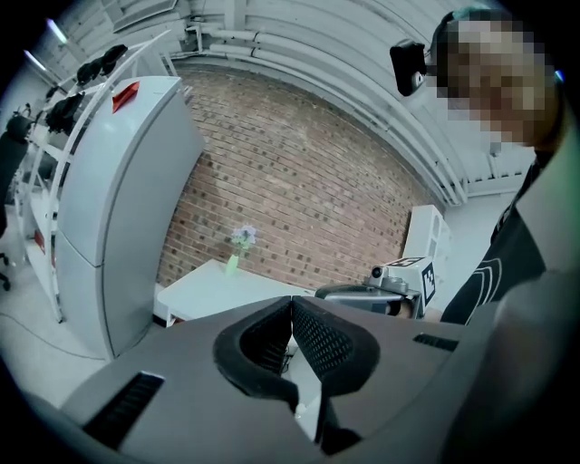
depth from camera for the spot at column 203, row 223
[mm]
The camera is 944 mm from the spot at column 203, row 223.
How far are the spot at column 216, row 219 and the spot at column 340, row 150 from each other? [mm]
About 1299 mm.
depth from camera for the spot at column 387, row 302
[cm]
14.3 cm or so.
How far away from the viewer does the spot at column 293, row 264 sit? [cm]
Its depth is about 111.0 cm.
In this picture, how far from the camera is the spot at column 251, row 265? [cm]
103.3 cm, roughly.
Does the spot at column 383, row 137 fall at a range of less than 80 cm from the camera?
Nope
